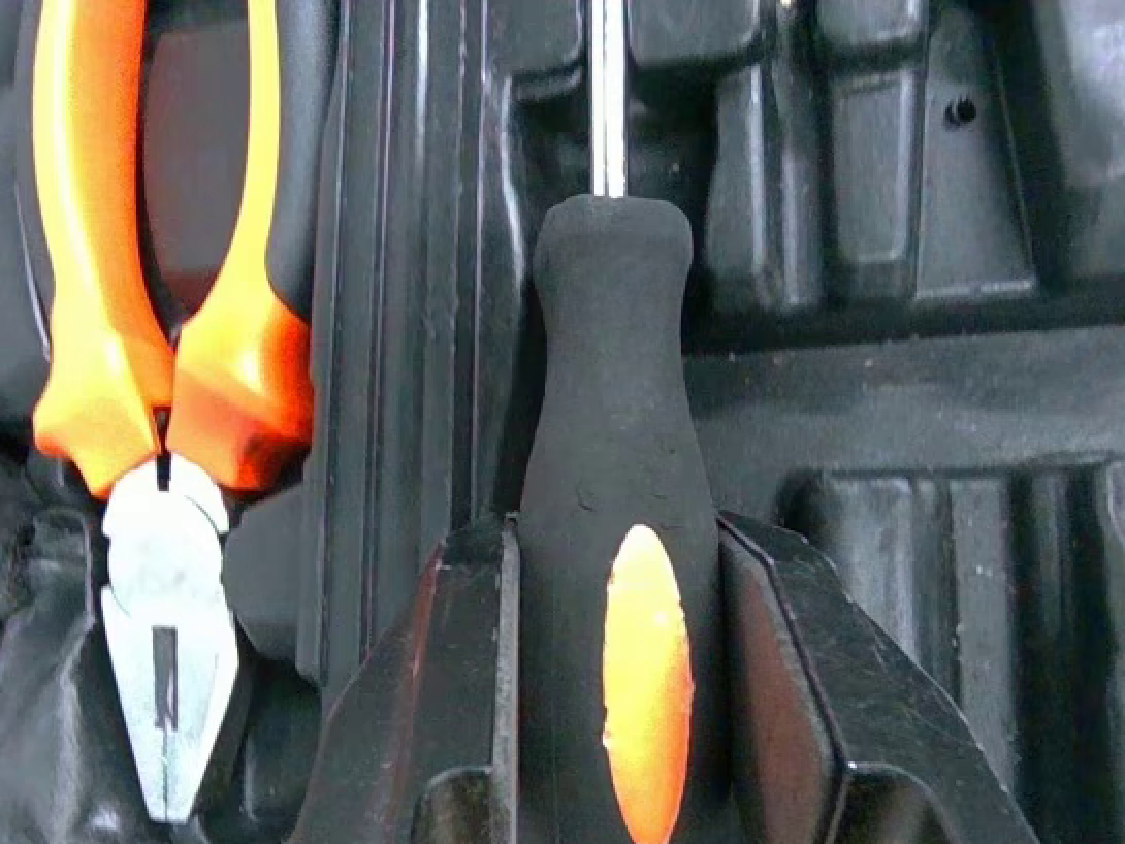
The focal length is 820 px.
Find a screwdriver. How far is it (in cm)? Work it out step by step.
Pixel: (624, 622)
Edges: (525, 488), (709, 488)
Size in pixels = 709 - 525 = 184 px
Real size: about 1.8 cm
Distance = focal length * real size / size in pixels = 820 * 1.8 / 184 = 8.0 cm
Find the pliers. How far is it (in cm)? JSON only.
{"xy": [166, 372], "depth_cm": 11.1}
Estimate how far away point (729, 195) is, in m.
0.096
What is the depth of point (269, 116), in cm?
10.6
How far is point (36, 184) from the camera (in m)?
0.113
